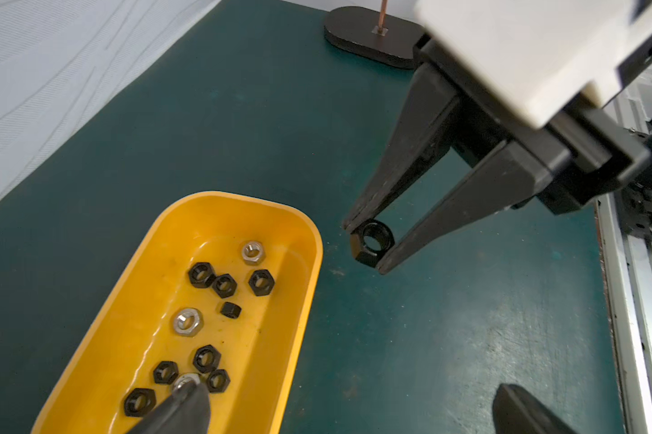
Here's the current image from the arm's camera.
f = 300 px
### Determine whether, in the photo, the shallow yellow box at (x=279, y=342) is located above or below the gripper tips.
above

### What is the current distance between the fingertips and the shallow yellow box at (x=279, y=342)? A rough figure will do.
0.22 m

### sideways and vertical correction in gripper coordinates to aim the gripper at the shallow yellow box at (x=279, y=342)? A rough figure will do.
0.07 m left, then 0.14 m down

